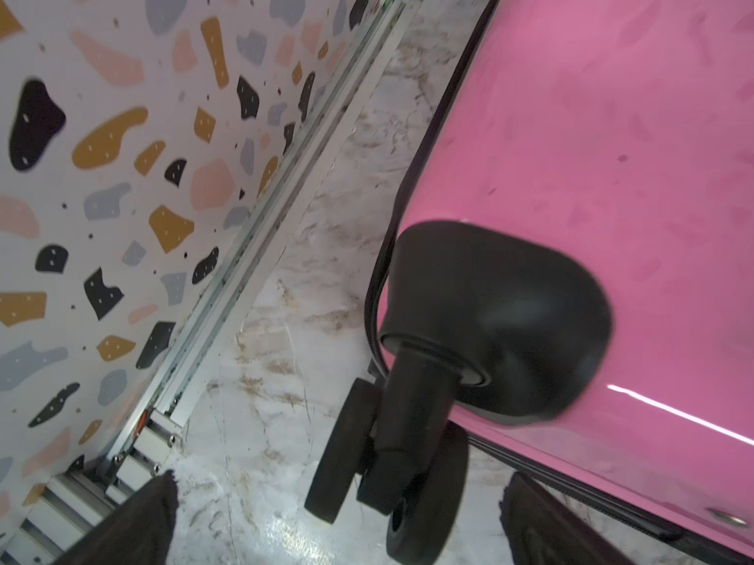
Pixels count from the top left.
[request] Please state the horizontal and vertical adjustment that aligns the gripper's axis with the wheel at (422, 518).
A: left by 2.7 cm; down by 2.3 cm
B: left by 2.7 cm; up by 2.3 cm
C: right by 2.7 cm; down by 2.3 cm
D: right by 2.7 cm; up by 2.3 cm
[reply] C
